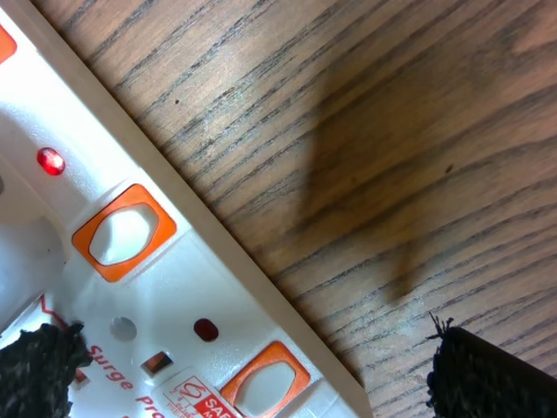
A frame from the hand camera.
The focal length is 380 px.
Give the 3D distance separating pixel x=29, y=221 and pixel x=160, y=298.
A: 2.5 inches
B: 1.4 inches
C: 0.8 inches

B

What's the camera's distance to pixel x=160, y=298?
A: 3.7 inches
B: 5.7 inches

A

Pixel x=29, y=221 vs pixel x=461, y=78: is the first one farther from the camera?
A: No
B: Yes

A

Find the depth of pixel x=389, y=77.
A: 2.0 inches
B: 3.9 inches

B

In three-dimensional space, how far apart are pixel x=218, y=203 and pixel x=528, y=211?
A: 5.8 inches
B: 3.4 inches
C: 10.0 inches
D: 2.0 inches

B

